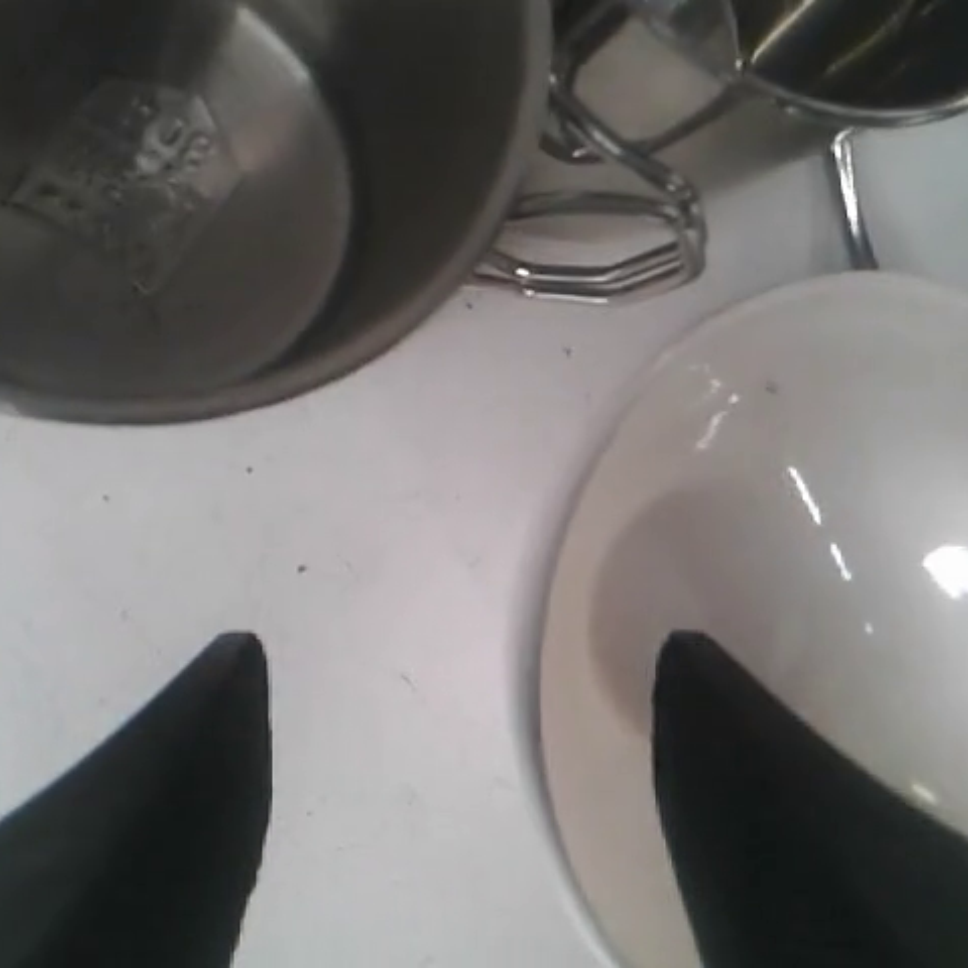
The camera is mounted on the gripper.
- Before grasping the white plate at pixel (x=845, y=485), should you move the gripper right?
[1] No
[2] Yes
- [2]
